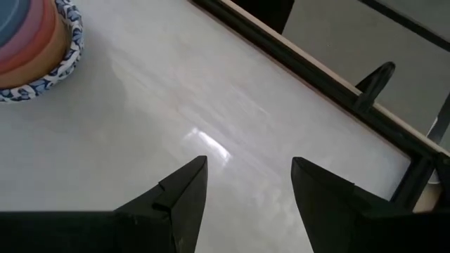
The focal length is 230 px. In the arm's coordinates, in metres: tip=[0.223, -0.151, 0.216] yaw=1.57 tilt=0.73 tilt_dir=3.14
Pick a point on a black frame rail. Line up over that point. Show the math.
Black frame rail: pixel (427, 157)
Spot straight below the gripper: (234, 199)
Gap right in the image ≈ 0.280 m
Gap up in the image ≈ 0.056 m
Image right, in the arm's axes = (cos(yaw), sin(yaw)) = (cos(1.57), sin(1.57)) = (0.001, 1.000)
Image up, in the arm's axes = (-sin(yaw), cos(yaw)) = (-1.000, 0.001)
Move = gap right * image right + gap up * image up = 0.280 * (0.001, 1.000) + 0.056 * (-1.000, 0.001) = (-0.056, 0.280) m
New position = tip + move = (0.223, -0.151) + (-0.056, 0.280) = (0.167, 0.129) m
Length of the move = sqrt((-0.056)^2 + 0.280^2) = 0.286 m
Lined up before moving (within 0.02 m)? 0.286 >= 0.02, so no
